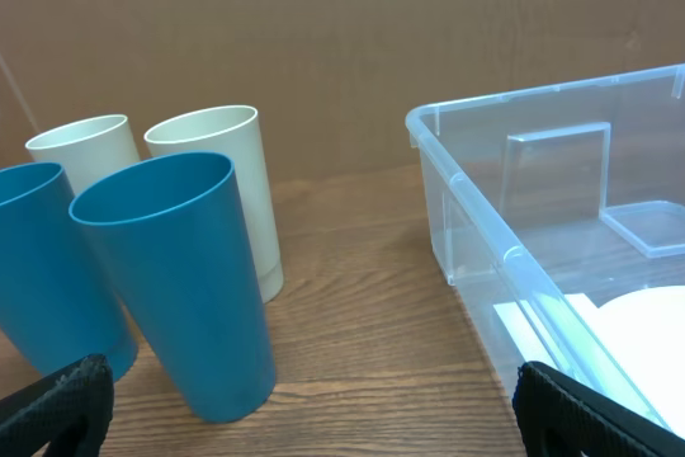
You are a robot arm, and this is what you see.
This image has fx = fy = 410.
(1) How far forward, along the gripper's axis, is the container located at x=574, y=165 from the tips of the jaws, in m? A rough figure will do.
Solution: 0.32 m
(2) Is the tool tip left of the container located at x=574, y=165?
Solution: yep
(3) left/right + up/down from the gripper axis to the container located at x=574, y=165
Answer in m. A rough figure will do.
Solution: right: 0.25 m; down: 0.05 m
